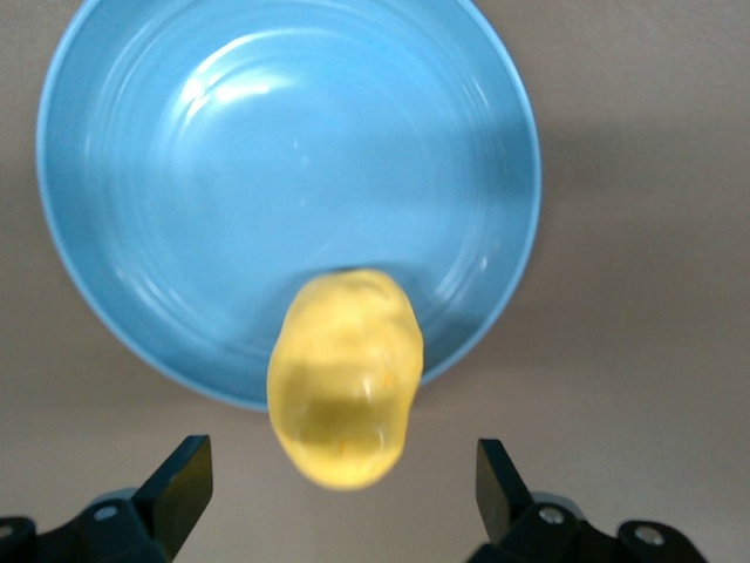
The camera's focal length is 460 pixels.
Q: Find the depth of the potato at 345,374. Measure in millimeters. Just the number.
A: 175
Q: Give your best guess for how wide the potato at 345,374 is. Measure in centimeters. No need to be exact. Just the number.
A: 6
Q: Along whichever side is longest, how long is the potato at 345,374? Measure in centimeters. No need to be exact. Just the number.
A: 9
